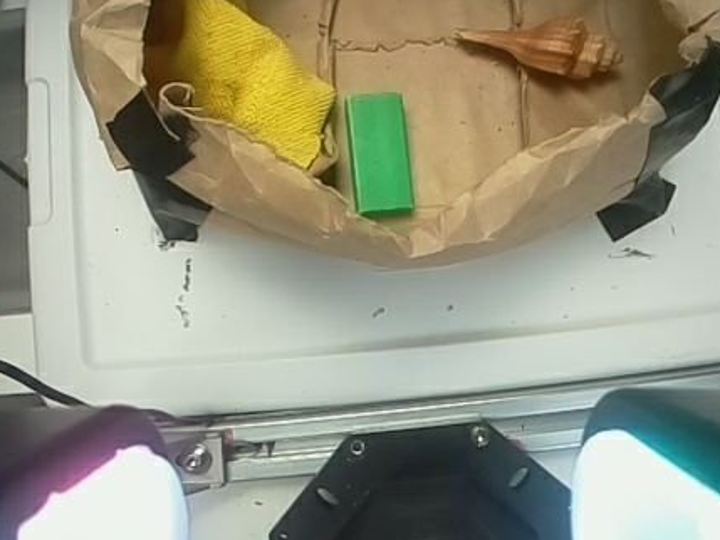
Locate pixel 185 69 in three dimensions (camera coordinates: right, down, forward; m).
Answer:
(-0.079, -0.090, 0.243)

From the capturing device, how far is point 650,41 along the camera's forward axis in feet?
0.920

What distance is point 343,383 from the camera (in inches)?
11.00

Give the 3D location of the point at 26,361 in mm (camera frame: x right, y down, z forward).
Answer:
(-177, 49, 286)

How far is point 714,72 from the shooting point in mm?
177

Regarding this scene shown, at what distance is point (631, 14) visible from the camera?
28.3cm

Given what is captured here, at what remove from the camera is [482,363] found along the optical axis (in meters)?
0.280

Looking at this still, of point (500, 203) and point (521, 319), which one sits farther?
point (521, 319)

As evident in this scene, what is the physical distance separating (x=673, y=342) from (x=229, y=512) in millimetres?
241

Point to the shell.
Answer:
(551,46)

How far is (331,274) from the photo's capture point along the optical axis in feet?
0.925

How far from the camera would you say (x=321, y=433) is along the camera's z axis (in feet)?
0.909

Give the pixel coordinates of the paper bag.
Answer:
(401, 213)

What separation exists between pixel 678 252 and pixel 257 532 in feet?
0.846

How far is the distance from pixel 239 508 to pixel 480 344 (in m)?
0.146

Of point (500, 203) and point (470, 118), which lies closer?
point (500, 203)

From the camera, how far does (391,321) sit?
28.1cm

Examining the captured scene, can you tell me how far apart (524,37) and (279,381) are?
214 millimetres
